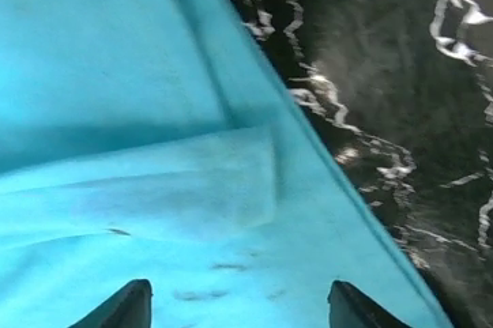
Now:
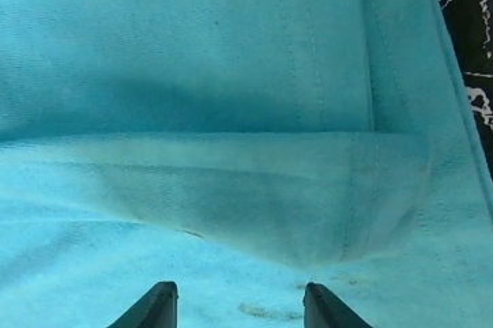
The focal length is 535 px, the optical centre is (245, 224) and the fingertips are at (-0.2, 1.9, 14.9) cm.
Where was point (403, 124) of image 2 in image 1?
[252, 122]
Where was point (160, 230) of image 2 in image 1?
[98, 239]
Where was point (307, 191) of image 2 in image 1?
[193, 180]
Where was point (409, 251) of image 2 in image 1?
[286, 218]
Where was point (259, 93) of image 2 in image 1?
[146, 117]
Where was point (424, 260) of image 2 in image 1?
[301, 225]
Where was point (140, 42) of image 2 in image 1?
[55, 97]
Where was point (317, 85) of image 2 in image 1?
[184, 104]
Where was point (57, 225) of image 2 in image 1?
[18, 250]
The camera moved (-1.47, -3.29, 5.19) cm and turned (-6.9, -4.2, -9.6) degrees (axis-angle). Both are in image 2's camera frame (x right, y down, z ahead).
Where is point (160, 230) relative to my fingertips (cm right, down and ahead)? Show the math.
In image 1: (98, 239)
Lens distortion: small
With the camera's turn undone = (98, 239) rotated by (6.9, 4.2, 9.6) degrees = (143, 154)
Parallax in y = 154 - 230 = -76 px
Pixels from centre = 154 - 224 = -70 px
Depth = (focal length * move down - pixels from centre * move ahead) / parallax = (535 * (-3.29) - (-70) * 5.19) / (-76) = (-1760.15 - (-363.3)) / (-76) = -1396.85 / (-76) = 18.4 cm
Right of the camera = (x - centre x) * depth / focal length = (160 - 245) * 18.4 / 535 = -2.9 cm
Down from the camera = (y - centre y) * depth / focal length = (230 - 224) * 18.4 / 535 = 0.2 cm
Offset = (right, down, depth) - fingertips = (-2.9, 0.2, 18.4) - (-0.2, 1.9, 14.9) = (-2.7, -1.7, 3.5) cm
Between the fingers? no
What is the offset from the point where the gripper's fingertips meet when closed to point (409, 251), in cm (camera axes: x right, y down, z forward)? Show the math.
In image 1: (286, 218)
Lens distortion: small
With the camera's turn undone = (286, 218) rotated by (6.9, 4.2, 9.6) degrees = (332, 164)
Parallax in y = 164 - 251 = -87 px
Pixels from centre = 164 - 224 = -60 px
Depth = (focal length * move down - pixels from centre * move ahead) / parallax = (535 * (-3.29) - (-60) * 5.19) / (-87) = (-1760.15 - (-311.4)) / (-87) = -1448.75 / (-87) = 16.7 cm
Right of the camera = (x - centre x) * depth / focal length = (409 - 245) * 16.7 / 535 = 5.1 cm
Down from the camera = (y - centre y) * depth / focal length = (251 - 224) * 16.7 / 535 = 0.8 cm
Offset = (right, down, depth) - fingertips = (5.1, 0.8, 16.7) - (-0.2, 1.9, 14.9) = (5.3, -1.1, 1.8) cm
Between the fingers? no
